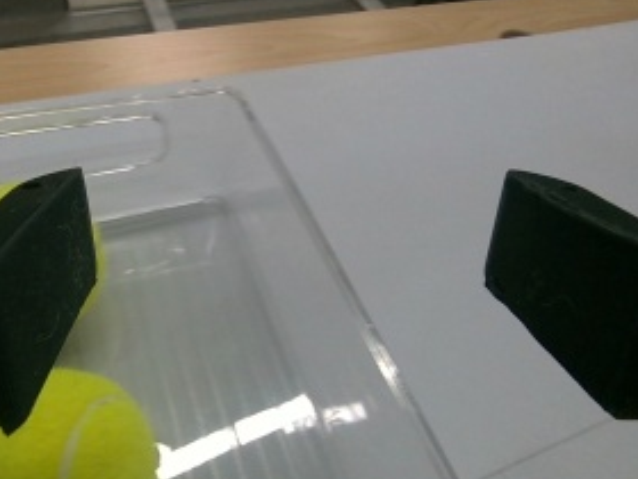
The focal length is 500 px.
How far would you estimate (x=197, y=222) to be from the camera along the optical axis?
0.271 m

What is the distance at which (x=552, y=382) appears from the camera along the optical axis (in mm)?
259

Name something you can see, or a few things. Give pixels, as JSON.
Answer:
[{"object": "clear plastic bin", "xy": [313, 309]}]

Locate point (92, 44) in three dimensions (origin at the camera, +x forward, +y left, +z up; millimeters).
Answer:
(394, 190, 164)

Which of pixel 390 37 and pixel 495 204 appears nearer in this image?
pixel 495 204

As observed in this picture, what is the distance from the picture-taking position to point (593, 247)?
8.1cm

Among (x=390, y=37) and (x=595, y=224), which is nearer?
(x=595, y=224)

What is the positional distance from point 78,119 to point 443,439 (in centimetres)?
21.7

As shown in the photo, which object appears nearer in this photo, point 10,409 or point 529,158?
point 10,409

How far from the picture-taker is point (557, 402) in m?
0.252

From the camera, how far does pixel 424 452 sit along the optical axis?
0.496 feet

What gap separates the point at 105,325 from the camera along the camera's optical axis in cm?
22.1

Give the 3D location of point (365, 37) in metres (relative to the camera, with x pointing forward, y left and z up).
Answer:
(0.475, -0.043, 0.191)

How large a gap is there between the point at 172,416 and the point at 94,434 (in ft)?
0.231

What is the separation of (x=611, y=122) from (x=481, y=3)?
228 mm

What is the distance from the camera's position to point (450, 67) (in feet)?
1.397

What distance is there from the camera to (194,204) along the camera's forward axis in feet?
0.915

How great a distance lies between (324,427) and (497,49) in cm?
38.3
